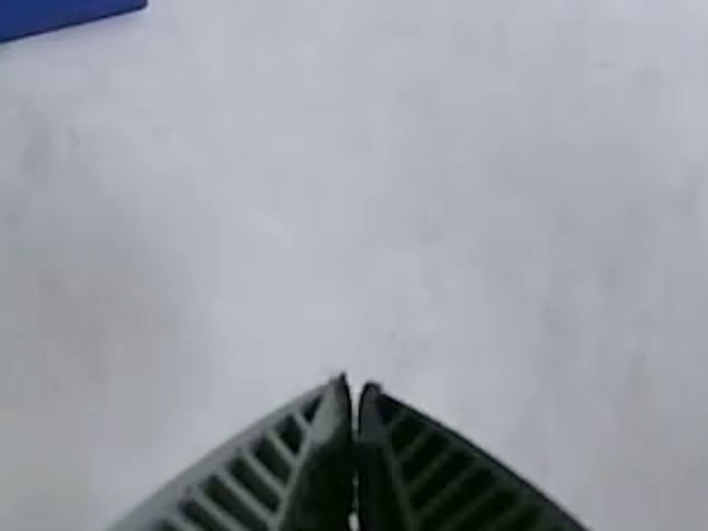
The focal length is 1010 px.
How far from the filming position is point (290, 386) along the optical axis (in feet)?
0.558

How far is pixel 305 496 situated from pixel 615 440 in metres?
0.081

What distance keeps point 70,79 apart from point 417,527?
10.6 cm

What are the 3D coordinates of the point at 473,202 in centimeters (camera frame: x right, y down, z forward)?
(2.1, -1.1, 17.7)

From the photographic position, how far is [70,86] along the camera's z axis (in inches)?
6.83

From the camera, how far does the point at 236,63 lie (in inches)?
6.94

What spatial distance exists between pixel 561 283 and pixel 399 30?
0.175ft

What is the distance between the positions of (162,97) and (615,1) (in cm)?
8.4

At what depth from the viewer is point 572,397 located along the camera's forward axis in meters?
0.174

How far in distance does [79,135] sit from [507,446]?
3.52 inches

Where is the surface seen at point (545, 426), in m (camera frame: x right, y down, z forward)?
(0.033, 0.028, 0.173)

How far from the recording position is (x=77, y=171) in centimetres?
17.2

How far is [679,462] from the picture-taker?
17.4 cm

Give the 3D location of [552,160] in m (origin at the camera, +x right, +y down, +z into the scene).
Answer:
(0.035, -0.019, 0.179)

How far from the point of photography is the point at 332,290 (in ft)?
0.566

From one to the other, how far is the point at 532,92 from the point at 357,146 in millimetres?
33

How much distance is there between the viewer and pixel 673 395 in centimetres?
17.5

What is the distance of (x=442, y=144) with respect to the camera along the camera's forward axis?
0.582ft
